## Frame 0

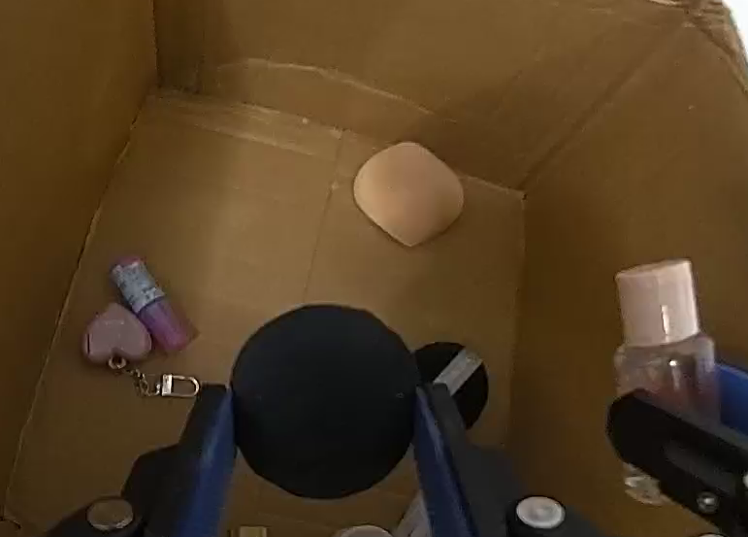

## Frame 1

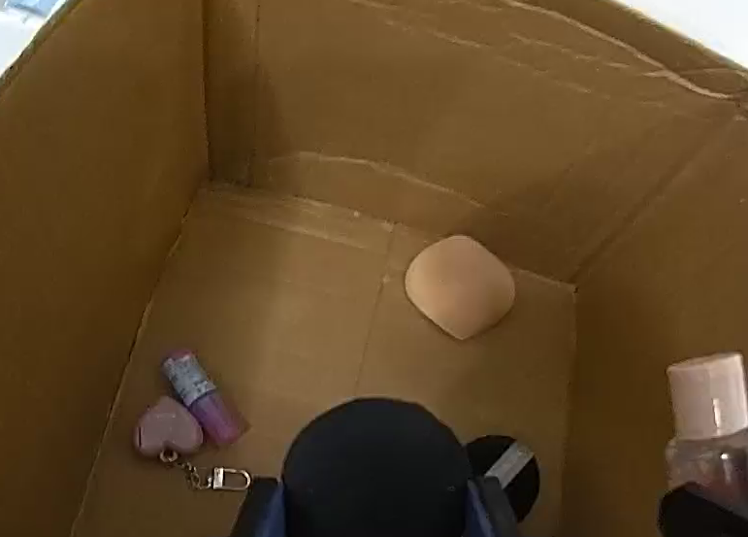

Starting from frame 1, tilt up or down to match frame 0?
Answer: down
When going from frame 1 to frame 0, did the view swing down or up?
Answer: down
